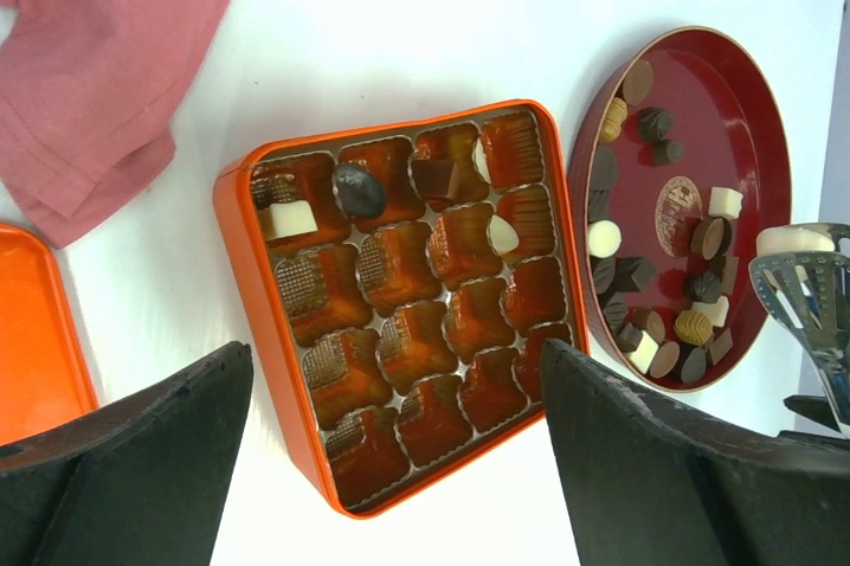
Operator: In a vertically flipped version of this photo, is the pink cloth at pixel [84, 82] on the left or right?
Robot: left
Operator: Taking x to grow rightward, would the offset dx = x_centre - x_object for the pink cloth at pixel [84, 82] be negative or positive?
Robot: positive
